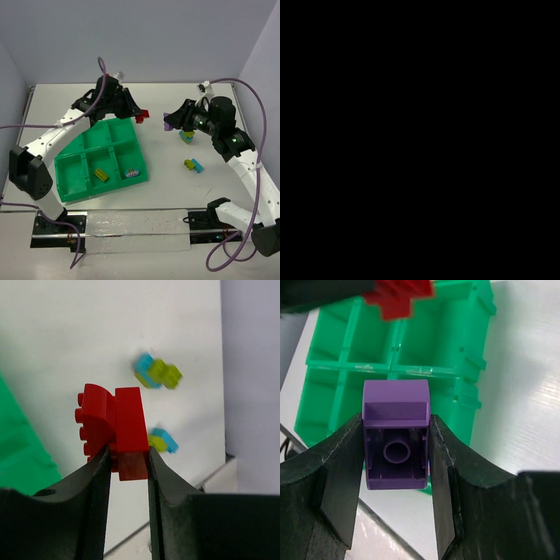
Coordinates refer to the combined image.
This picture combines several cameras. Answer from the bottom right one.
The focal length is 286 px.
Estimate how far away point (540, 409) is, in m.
0.380
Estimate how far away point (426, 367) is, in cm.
39.9
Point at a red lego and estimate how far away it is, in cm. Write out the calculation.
Location: (398, 281)
Opposite edges: (374, 289), (432, 284)
Size in pixels = sqrt((432 - 374)^2 + (289 - 284)^2) = 58 px
True size: about 5.5 cm
Distance from the camera = focal length * true size / size in pixels = 286 * 5.5 / 58 = 27.1 cm
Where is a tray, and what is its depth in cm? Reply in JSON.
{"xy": [374, 335], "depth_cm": 55.7}
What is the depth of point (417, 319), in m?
0.465
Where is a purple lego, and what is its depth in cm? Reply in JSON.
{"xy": [396, 433], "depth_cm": 14.3}
